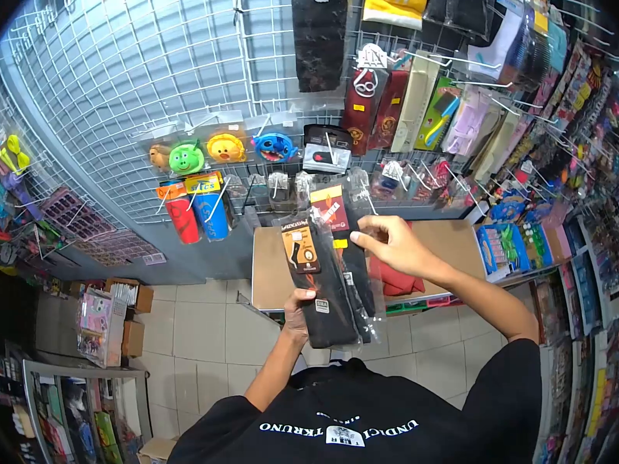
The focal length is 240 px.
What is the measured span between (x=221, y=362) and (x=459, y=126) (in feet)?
5.283

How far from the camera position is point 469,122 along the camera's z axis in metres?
0.410

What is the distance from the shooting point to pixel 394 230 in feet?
0.993

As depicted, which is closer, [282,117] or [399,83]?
[399,83]

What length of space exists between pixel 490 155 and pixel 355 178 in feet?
1.302

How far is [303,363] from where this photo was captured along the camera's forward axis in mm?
1245

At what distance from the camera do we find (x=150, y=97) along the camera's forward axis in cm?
36.3

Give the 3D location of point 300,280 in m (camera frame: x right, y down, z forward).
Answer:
(-0.015, 0.076, 0.371)

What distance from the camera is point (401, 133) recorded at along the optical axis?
0.470 metres

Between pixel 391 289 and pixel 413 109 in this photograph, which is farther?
pixel 391 289

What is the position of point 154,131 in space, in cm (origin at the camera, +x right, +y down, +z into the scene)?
(-36.1, -23.6, 43.6)

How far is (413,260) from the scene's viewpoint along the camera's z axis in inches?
11.10

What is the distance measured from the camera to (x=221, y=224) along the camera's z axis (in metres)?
0.681

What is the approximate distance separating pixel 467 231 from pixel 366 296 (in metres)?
0.794

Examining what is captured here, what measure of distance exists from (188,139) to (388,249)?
1.617 ft

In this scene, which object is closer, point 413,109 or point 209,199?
point 413,109

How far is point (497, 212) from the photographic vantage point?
0.736 m

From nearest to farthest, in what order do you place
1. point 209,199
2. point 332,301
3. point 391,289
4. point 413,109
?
point 332,301, point 413,109, point 209,199, point 391,289

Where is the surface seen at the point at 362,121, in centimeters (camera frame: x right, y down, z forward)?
(10.9, -22.8, 44.5)

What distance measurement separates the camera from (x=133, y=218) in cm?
75.6

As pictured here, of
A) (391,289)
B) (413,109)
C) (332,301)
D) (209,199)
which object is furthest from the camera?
(391,289)

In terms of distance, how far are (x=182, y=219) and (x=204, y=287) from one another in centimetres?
98.1

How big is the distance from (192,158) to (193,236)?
0.267 metres
